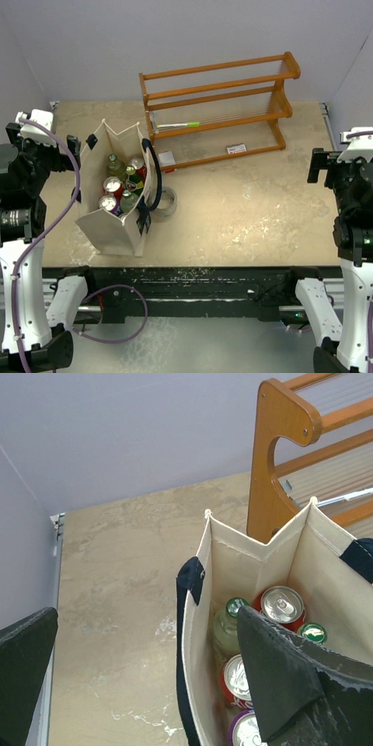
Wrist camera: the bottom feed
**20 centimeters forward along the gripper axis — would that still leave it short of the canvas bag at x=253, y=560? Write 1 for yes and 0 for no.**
0

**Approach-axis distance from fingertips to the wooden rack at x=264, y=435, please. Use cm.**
Something like 31.0 centimeters.

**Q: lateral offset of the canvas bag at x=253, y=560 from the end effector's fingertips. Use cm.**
10.5 centimeters to the right, roughly.

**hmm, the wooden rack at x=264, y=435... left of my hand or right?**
The answer is right.

